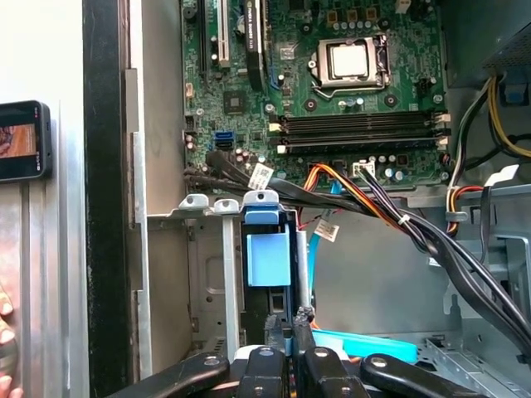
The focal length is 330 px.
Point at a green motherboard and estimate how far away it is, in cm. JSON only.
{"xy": [224, 104], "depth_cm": 30.9}
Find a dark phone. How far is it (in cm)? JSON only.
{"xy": [25, 120], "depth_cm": 32.4}
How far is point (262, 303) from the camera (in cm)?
16.7
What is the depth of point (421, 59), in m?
0.306
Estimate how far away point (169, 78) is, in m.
0.277
